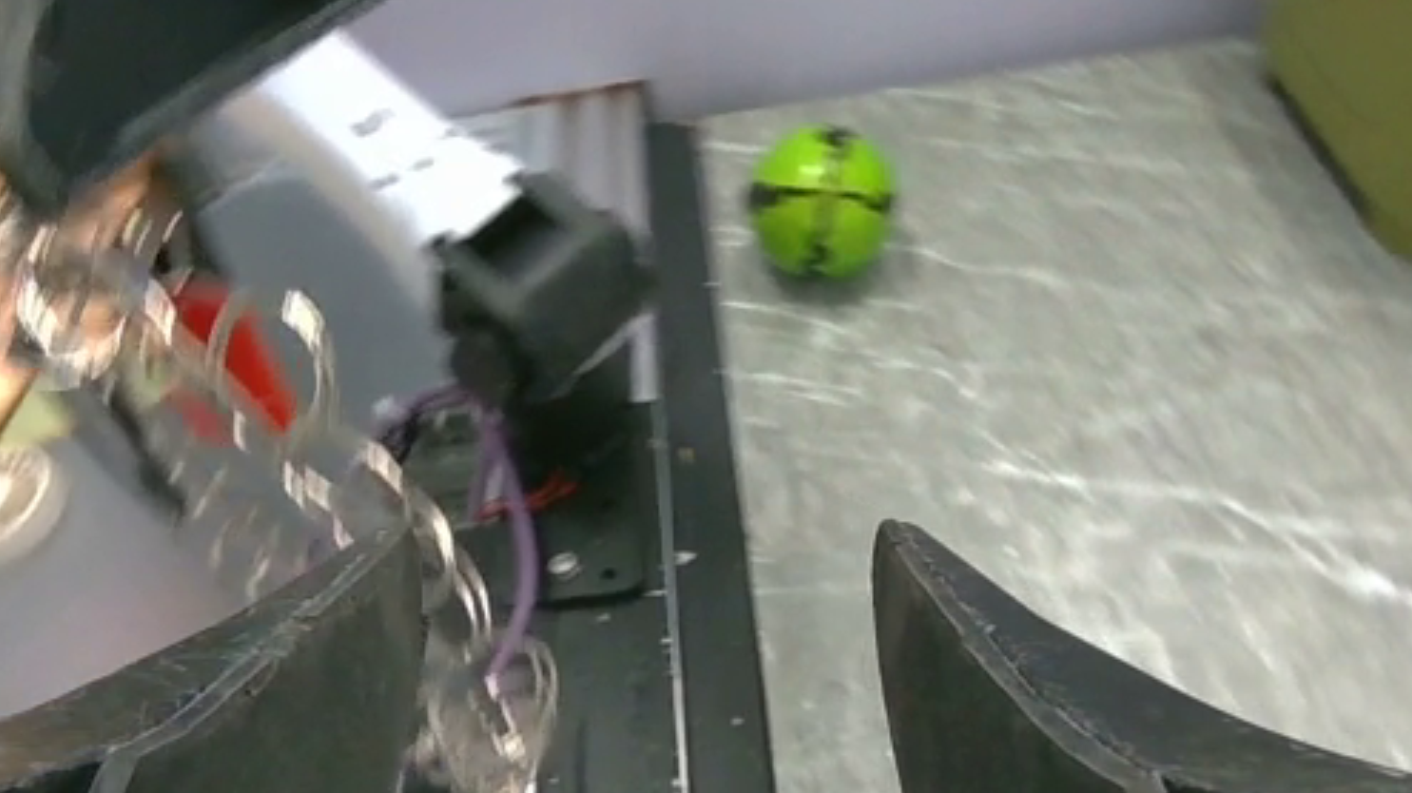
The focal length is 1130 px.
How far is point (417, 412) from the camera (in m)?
0.60
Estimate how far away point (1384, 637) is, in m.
0.46
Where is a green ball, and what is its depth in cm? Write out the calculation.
Pixel: (822, 186)
Edges: (804, 274), (838, 127)
Size in the image = sqrt((838 - 804)^2 + (274 - 127)^2) = 151 px
Physical size ≈ 7.8 cm
Depth = focal length * physical size / size in the image = 1130 * 7.8 / 151 = 58.4 cm
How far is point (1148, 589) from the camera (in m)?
0.49
